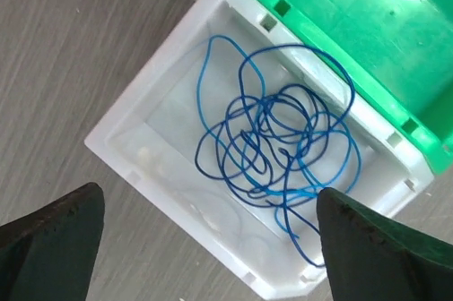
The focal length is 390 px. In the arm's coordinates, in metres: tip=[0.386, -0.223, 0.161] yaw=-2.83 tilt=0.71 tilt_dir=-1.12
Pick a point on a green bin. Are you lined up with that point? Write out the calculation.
Green bin: at (448, 10)
Spot straight below the gripper: (233, 138)
Error right in the image ~ 0.141 m
Error up in the image ~ 0.088 m
Image right, in the arm's axes = (cos(yaw), sin(yaw)) = (cos(-2.83), sin(-2.83)) = (-0.952, -0.307)
Image up, in the arm's axes = (-sin(yaw), cos(yaw)) = (0.307, -0.952)
Move = error right * image right + error up * image up = 0.141 * (-0.952, -0.307) + 0.088 * (0.307, -0.952) = (-0.107, -0.127) m
Target = tip + move = (0.386, -0.223) + (-0.107, -0.127) = (0.279, -0.350) m
Distance to move = sqrt((-0.107)**2 + (-0.127)**2) = 0.166 m
Lined up (within 0.02 m)? 0.166 >= 0.02, so no
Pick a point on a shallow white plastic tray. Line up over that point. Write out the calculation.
Shallow white plastic tray: at (147, 133)
Spot straight below the gripper: (233, 138)
Error right in the image ~ -0.059 m
Error up in the image ~ 0.005 m
Image right, in the arm's axes = (cos(yaw), sin(yaw)) = (cos(-2.83), sin(-2.83)) = (-0.952, -0.307)
Image up, in the arm's axes = (-sin(yaw), cos(yaw)) = (0.307, -0.952)
Move = error right * image right + error up * image up = -0.059 * (-0.952, -0.307) + 0.005 * (0.307, -0.952) = (0.058, 0.013) m
Target = tip + move = (0.386, -0.223) + (0.058, 0.013) = (0.444, -0.210) m
Distance to move = sqrt(0.058**2 + 0.013**2) = 0.059 m
Lined up already (within 0.02 m)? 0.059 >= 0.02, so no
